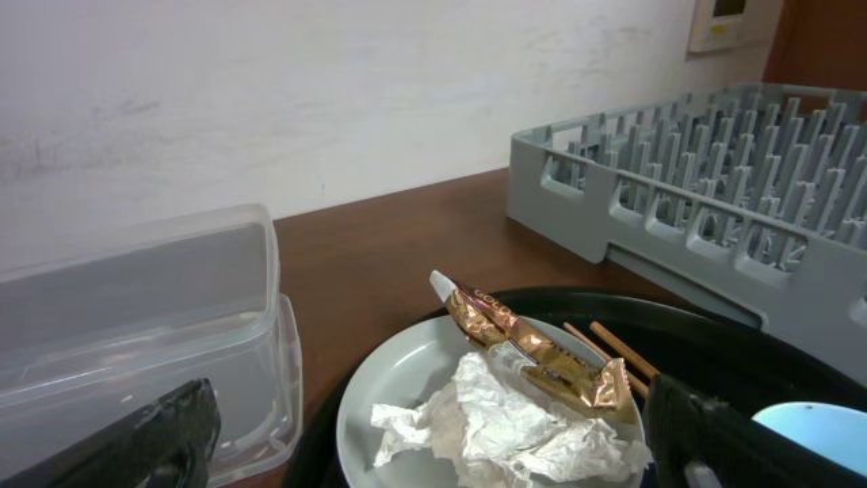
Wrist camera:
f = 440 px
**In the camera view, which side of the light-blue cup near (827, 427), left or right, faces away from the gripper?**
right

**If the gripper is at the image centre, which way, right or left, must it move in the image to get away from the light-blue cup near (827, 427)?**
left

